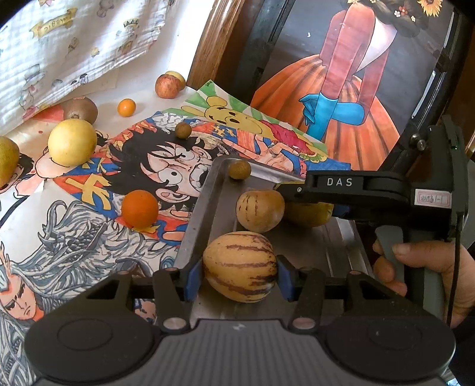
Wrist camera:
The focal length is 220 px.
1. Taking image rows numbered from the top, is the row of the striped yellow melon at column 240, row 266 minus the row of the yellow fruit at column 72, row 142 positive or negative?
Positive.
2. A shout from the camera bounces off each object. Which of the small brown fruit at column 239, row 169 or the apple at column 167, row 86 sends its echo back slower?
The apple.
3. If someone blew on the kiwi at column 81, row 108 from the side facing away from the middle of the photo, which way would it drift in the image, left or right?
Right.
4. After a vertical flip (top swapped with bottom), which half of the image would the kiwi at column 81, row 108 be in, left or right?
Left.
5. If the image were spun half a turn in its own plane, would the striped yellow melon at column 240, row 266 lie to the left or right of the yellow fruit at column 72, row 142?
Left.
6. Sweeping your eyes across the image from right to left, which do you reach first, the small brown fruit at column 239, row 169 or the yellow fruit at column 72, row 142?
The small brown fruit.
